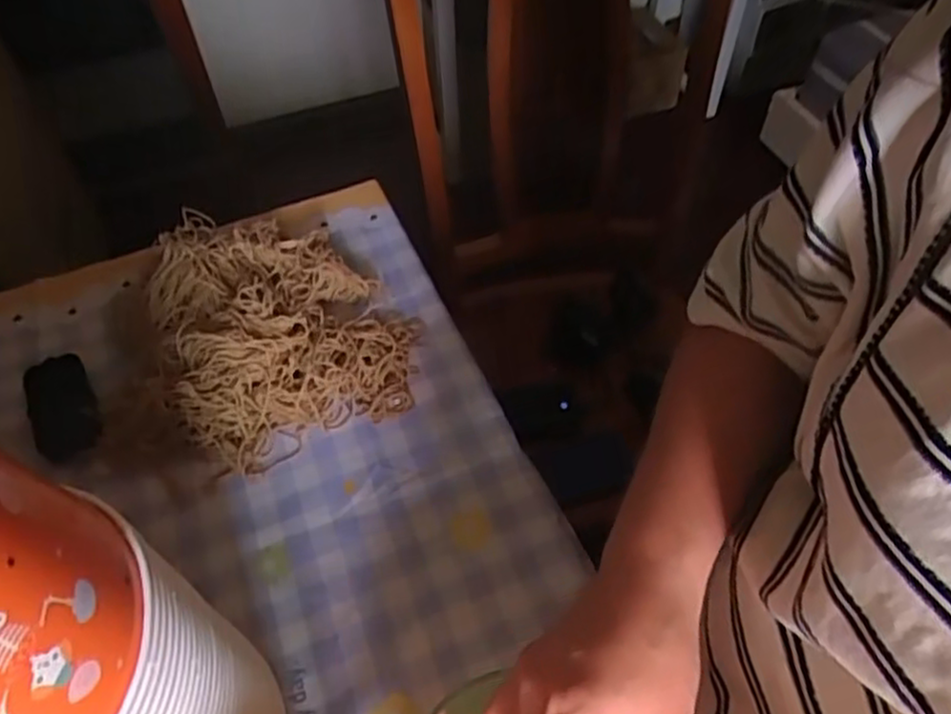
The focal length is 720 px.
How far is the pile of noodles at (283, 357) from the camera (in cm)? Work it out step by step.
Opposite edges: (153, 325), (420, 325)
Real size ≈ 26.1 cm
Size in pixels = 420 - 153 = 267 px
Depth = focal length · real size / size in pixels = 720 · 26.1 / 267 = 70.4 cm
